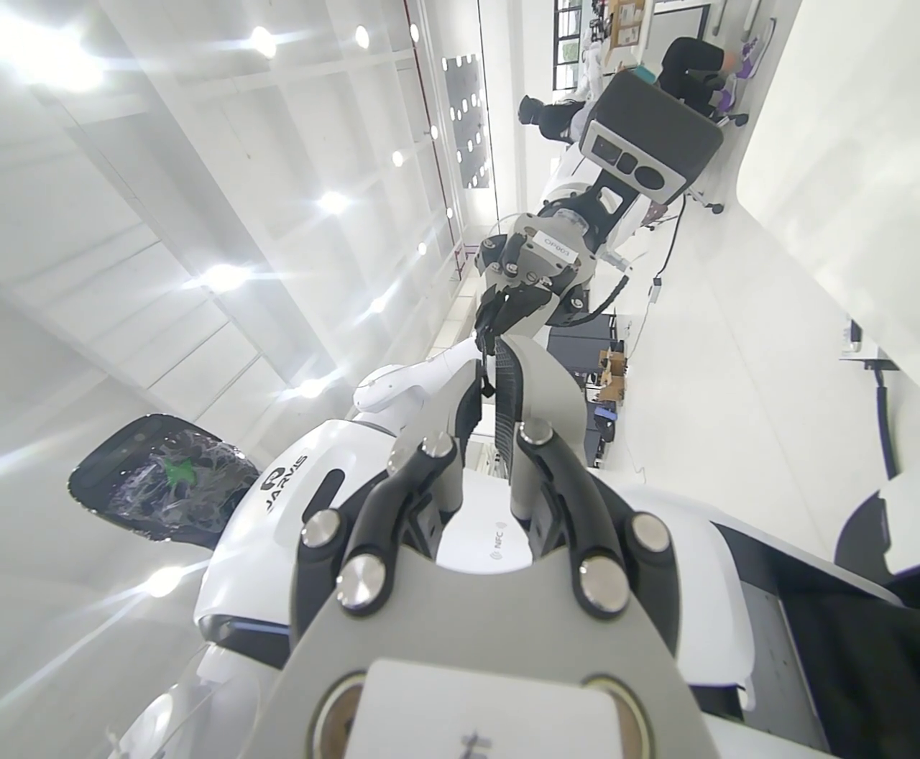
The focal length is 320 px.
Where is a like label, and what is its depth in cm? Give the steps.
Location: (489, 708)
Edges: (357, 710), (619, 710)
Span in the image = 619 - 357 = 262 px
Actual span ≈ 4.1 cm
Depth = focal length × actual span / span in the image = 320 × 4.1 / 262 = 5.0 cm
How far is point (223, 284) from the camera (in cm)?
341.1
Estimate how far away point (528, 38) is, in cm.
548.0
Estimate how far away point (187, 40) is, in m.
2.812
